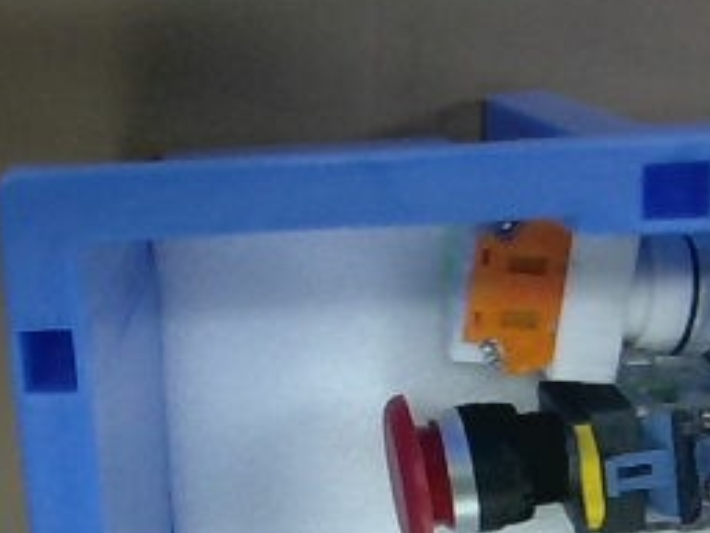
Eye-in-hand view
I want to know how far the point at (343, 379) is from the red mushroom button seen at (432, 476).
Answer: ~4.2 cm.
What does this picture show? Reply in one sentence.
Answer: A blue open-topped box with a whitish base holds an orange part fixed with screws and a red push button with a black and yellow body, all resting on a brownish surface.
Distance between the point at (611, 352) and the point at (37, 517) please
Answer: ~13.3 cm.
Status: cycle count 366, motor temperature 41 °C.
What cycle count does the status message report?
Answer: The reported cycle count is 366.
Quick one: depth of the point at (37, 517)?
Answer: ~20.0 cm.
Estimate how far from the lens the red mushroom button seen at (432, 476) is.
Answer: ~28.1 cm.
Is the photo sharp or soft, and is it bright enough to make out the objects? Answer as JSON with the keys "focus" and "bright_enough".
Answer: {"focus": "soft", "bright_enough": true}
